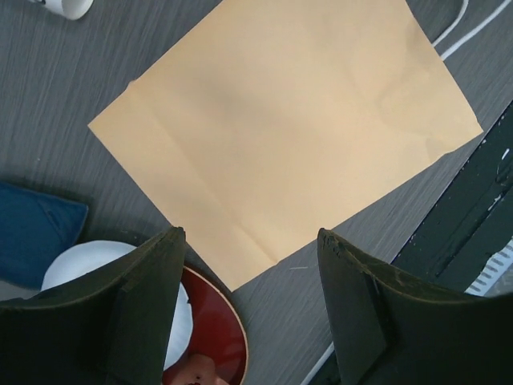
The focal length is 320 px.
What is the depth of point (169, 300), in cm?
12.1
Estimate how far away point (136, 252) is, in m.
0.11
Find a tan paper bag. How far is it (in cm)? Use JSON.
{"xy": [291, 111], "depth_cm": 26.3}
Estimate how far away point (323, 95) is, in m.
0.26
